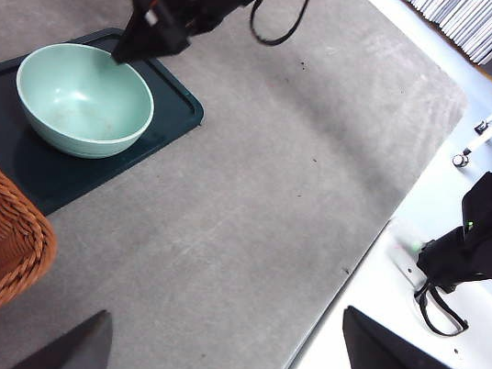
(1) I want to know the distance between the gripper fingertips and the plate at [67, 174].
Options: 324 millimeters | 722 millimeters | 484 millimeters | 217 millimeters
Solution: 324 millimeters
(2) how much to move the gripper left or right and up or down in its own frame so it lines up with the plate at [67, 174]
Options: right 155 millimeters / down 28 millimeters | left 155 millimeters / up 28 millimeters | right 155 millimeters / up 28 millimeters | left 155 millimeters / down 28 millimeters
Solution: left 155 millimeters / down 28 millimeters
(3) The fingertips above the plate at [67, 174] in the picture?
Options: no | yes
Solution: no
